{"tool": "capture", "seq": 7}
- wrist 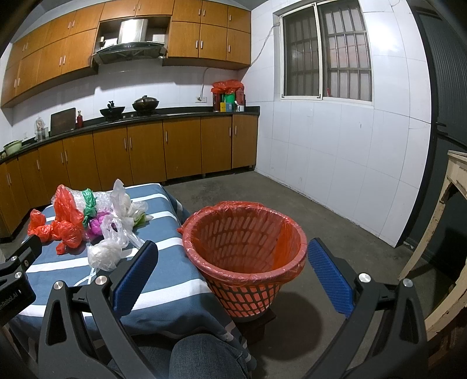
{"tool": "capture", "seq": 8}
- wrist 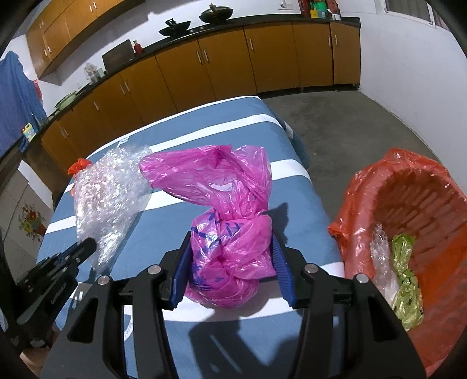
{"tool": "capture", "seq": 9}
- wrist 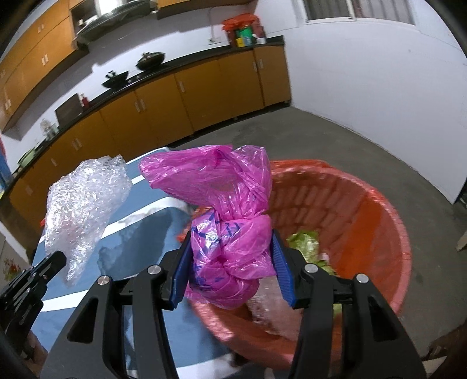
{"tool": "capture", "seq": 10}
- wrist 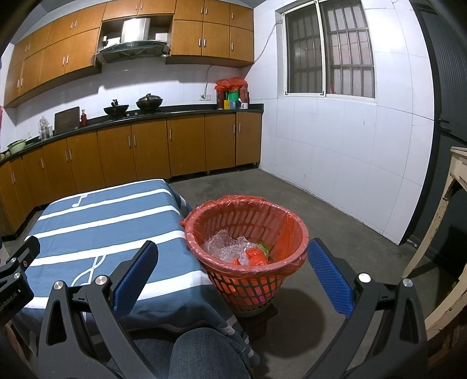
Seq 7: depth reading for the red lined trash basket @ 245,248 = 0.56 m
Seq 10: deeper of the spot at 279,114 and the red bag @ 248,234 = the spot at 279,114
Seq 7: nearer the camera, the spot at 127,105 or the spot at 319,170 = the spot at 319,170
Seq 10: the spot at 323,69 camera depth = 1.29 m
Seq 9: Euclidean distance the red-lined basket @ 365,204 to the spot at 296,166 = 0.13 m
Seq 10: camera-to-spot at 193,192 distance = 1.76 m
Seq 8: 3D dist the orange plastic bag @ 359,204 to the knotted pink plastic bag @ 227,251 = 0.14 m
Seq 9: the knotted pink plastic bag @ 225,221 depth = 0.10 m
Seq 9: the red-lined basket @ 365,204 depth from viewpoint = 0.22 m
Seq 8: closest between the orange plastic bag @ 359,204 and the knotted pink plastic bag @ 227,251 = the knotted pink plastic bag
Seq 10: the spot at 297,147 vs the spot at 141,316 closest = the spot at 141,316
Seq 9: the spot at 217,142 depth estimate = 1.57 m
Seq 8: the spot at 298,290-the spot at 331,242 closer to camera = the spot at 298,290
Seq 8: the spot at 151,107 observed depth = 1.44 m
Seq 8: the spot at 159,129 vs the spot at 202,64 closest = the spot at 159,129
